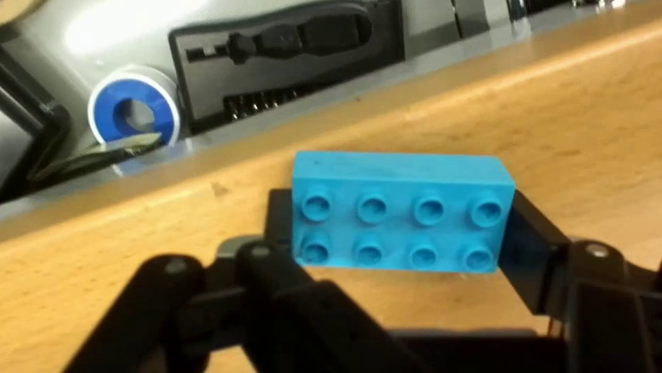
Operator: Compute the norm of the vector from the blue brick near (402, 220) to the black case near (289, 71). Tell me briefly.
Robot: About 15.3 centimeters.
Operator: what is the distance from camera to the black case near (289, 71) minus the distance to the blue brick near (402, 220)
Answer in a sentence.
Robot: The black case near (289, 71) is 12.6 centimeters farther back.
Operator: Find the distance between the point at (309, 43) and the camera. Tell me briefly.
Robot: Looks like 27.6 centimeters.
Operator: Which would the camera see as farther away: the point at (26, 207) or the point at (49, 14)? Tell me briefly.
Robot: the point at (49, 14)
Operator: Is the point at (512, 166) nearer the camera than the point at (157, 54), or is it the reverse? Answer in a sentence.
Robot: Pretty sure it's the point at (512, 166).
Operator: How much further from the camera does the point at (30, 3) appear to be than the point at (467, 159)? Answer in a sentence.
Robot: The point at (30, 3) is farther by 11.1 centimeters.
